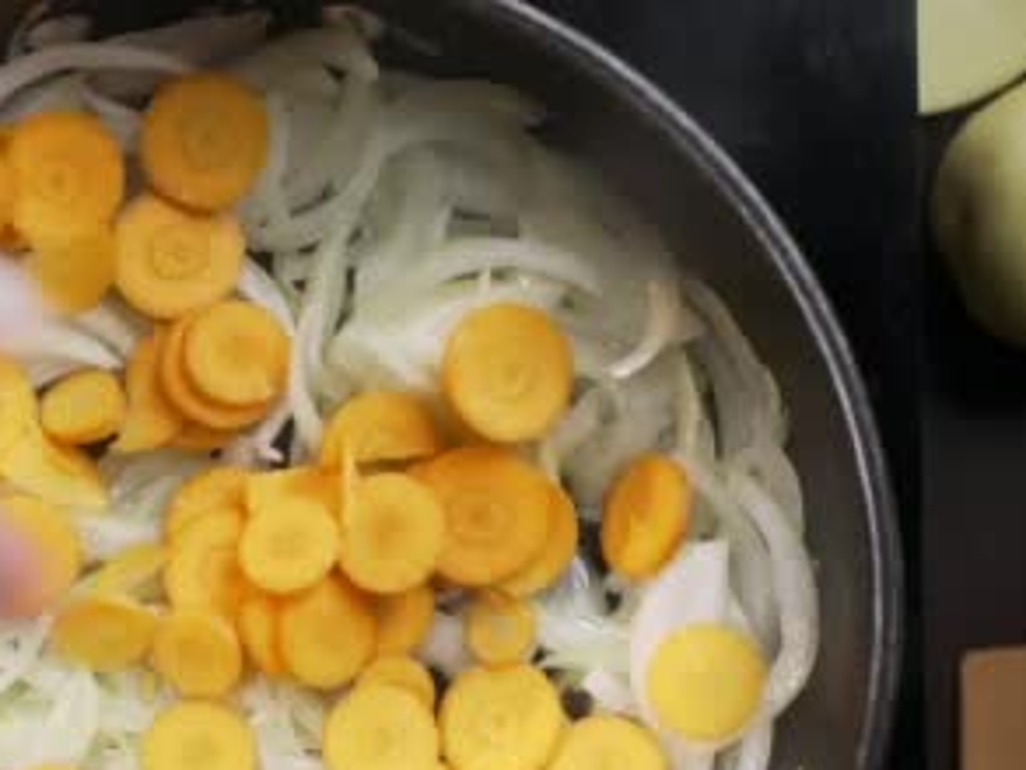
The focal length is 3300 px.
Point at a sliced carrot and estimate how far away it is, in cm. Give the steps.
Location: (488, 512)
Endpoints: (474, 446), (502, 579)
Size in pixels = √((502 − 474)² + (579 − 446)²) = 136 px
Real size ≈ 2.8 cm
Distance from the camera = focal length × real size / size in pixels = 3300 × 2.8 / 136 = 67.9 cm
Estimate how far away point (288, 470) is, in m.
0.692
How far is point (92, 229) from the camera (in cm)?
68.6
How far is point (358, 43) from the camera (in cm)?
68.6
